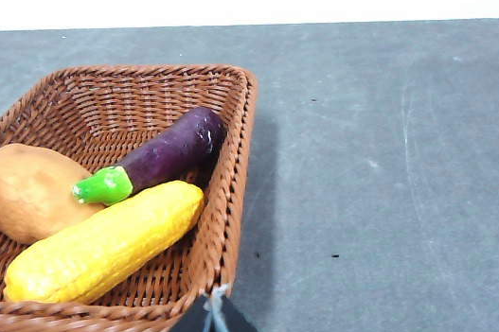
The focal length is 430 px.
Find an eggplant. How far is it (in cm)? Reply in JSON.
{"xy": [194, 137], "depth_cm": 31.2}
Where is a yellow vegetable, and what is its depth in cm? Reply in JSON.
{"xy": [74, 265], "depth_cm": 21.9}
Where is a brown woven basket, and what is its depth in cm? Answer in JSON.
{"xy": [91, 113], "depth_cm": 40.0}
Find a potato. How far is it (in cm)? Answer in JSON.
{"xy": [24, 183], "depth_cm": 24.7}
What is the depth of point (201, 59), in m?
0.57
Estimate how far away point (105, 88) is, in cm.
39.2
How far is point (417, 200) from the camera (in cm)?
32.5
